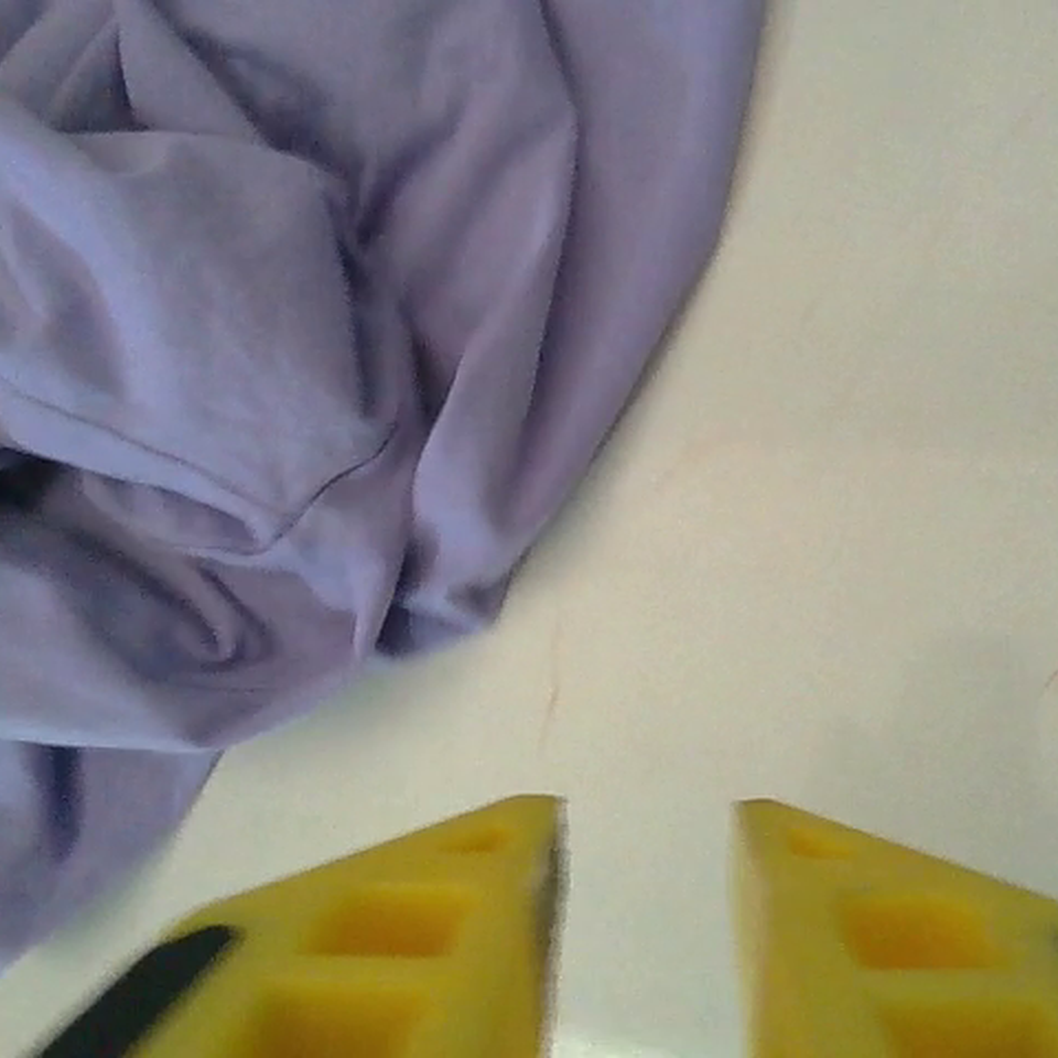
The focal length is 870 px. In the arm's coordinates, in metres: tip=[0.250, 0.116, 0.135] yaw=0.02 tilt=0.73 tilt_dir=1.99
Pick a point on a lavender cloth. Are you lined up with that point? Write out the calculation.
Lavender cloth: pixel (311, 281)
Going straight down, the gripper lands at: (814, 766)
Offset right in the image ≈ -0.109 m
Offset up in the image ≈ 0.115 m
Image right, in the arm's axes = (cos(yaw), sin(yaw)) = (cos(0.02), sin(0.02)) = (1.000, 0.020)
Image up, in the arm's axes = (-sin(yaw), cos(yaw)) = (-0.020, 1.000)
Move = offset right · image right + offset up · image up = -0.109 · (1.000, 0.020) + 0.115 · (-0.020, 1.000) = (-0.111, 0.113) m
Goal = tip + move = (0.250, 0.116) + (-0.111, 0.113) = (0.139, 0.229) m
Length of the move = √((-0.111)² + 0.113²) = 0.158 m
Lined up (within 0.02 m)? 0.158 ≥ 0.02, so no
